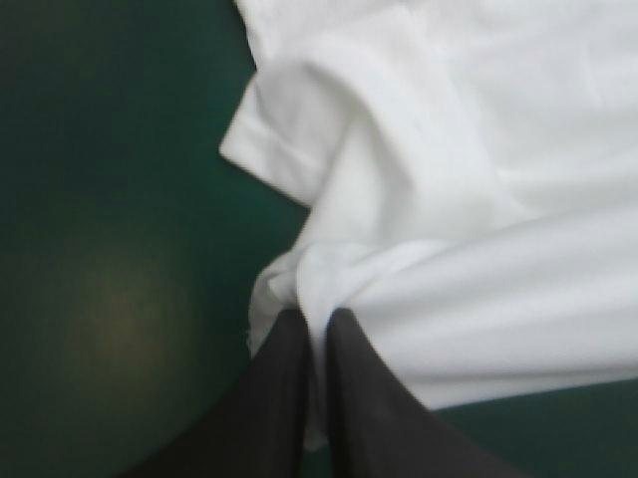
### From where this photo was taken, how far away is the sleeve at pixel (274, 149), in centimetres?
around 21.2 centimetres

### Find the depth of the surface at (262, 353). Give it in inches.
around 3.7 inches

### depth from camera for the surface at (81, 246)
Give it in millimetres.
around 220 millimetres

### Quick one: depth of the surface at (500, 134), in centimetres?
around 20.2 centimetres

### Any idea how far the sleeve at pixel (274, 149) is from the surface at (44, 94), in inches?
around 4.1 inches

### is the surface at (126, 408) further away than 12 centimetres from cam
yes

